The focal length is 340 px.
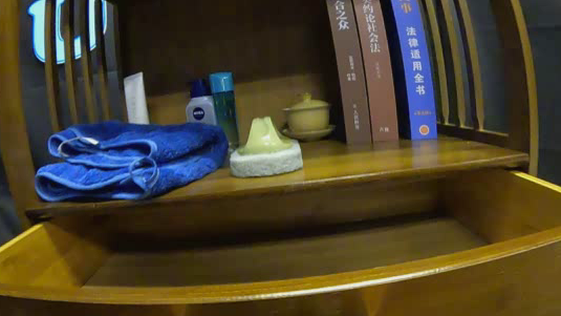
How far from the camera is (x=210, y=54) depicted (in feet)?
1.961

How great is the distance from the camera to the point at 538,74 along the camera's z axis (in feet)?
2.288

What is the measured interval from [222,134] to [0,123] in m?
0.272

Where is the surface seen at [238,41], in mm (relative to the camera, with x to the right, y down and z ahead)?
(-75, -246, 594)

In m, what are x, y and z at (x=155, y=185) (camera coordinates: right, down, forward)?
(-0.107, 0.025, 0.279)

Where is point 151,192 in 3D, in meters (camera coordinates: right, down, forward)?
(-0.111, 0.033, 0.281)

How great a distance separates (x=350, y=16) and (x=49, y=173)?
43.5cm

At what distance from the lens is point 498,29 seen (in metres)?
0.289

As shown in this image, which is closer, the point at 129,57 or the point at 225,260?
the point at 225,260

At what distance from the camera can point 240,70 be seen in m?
0.604

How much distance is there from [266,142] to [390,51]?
0.257 meters

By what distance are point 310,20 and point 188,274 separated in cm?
52.4

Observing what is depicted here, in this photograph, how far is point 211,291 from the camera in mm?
137

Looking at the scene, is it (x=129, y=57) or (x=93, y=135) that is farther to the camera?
(x=129, y=57)

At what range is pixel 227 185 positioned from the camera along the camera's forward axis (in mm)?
309

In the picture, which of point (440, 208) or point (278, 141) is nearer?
point (278, 141)

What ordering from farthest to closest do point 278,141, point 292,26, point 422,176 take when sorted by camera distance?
point 292,26 → point 278,141 → point 422,176

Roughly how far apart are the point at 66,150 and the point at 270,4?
0.458 meters

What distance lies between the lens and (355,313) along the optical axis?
131mm

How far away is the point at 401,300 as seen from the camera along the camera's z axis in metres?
0.131

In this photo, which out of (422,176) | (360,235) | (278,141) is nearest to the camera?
(422,176)

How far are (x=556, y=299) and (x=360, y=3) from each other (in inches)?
18.03

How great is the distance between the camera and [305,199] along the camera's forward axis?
429 millimetres
